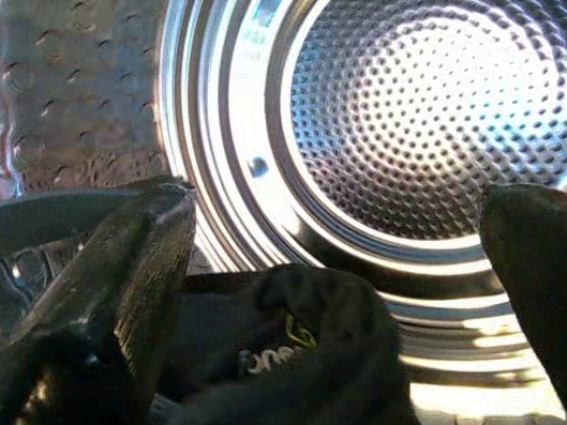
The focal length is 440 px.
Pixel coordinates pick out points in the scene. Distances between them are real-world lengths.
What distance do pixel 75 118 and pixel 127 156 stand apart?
8.2 centimetres

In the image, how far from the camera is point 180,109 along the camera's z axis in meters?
0.521

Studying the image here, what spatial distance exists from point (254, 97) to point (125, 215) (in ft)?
1.587

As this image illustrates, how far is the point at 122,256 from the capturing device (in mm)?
65

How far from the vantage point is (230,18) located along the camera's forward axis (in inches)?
19.63

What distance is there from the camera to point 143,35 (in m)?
0.464

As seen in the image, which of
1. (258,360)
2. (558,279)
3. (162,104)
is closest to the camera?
(558,279)

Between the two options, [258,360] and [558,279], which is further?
[258,360]

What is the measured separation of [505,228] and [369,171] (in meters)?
0.436

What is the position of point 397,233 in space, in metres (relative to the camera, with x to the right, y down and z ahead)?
(0.135, 0.025, 0.513)

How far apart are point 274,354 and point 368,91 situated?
0.339m

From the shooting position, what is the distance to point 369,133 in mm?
513

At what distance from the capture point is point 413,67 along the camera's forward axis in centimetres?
47.6

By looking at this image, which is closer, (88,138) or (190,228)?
(190,228)

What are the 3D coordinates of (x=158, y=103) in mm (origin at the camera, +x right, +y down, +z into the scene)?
(-151, -133, 510)

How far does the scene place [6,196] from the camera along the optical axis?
33.3 centimetres

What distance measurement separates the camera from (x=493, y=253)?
0.098 metres
